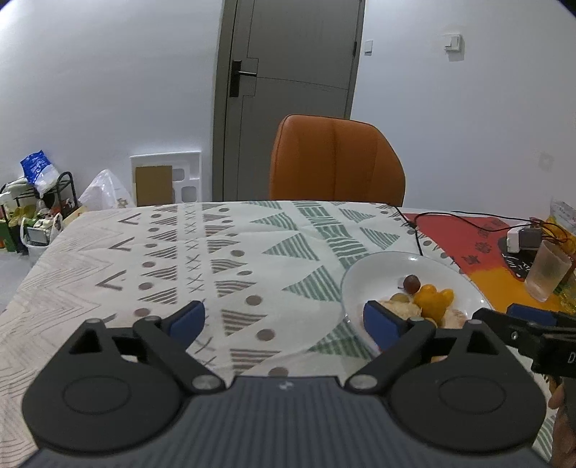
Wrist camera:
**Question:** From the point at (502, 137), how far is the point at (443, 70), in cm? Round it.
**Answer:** Approx. 42 cm.

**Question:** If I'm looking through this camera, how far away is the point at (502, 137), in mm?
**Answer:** Approx. 643 mm.

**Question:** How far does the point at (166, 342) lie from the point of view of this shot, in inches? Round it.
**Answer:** Approx. 3 in.

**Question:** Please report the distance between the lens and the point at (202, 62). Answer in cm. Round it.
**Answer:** Approx. 123 cm.

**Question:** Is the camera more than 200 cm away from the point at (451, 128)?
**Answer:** No.

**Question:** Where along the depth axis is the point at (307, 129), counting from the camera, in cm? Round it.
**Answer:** Approx. 73 cm.

